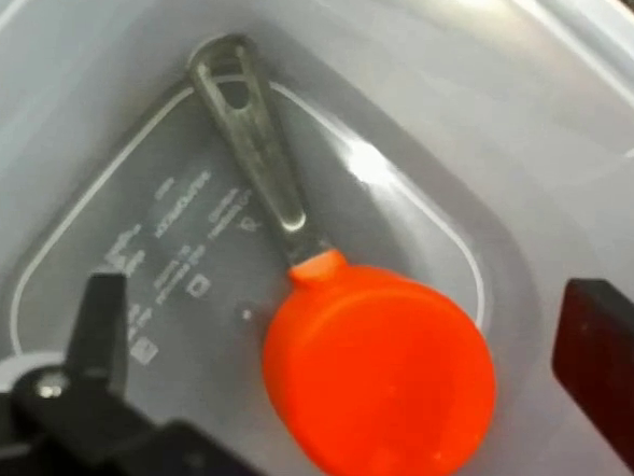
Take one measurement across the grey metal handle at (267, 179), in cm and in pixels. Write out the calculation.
True size ~ 6.5 cm
Edges: (213, 40), (299, 262)
Size in pixels = sqrt((299 - 213)**2 + (262 - 40)**2) = 238 px
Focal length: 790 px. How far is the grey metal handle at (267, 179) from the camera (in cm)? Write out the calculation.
Distance from the camera = focal length * true size / size in pixels = 790 * 6.5 / 238 = 21.6 cm
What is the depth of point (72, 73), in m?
0.211
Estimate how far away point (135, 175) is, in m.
0.222
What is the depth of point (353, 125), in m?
0.223
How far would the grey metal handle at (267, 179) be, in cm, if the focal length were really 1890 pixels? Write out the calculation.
Distance from the camera = focal length * true size / size in pixels = 1890 * 6.5 / 238 = 51.6 cm
